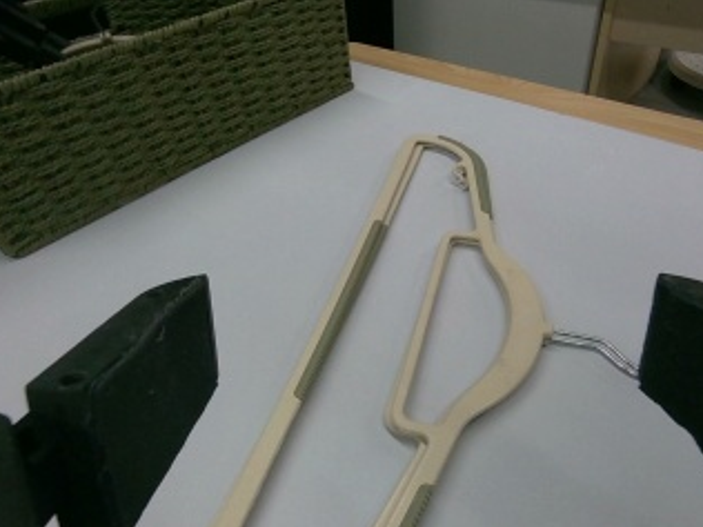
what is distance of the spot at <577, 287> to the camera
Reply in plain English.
The spot at <577, 287> appears at a camera distance of 11.4 in.

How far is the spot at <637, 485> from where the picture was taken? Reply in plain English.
From where the picture was taken, the spot at <637, 485> is about 8.0 in away.

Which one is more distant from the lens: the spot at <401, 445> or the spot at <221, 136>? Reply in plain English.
Between the spot at <221, 136> and the spot at <401, 445>, the one that lies farther from the camera is the spot at <221, 136>.

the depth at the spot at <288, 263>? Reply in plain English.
The spot at <288, 263> sits 13.6 in from the camera.

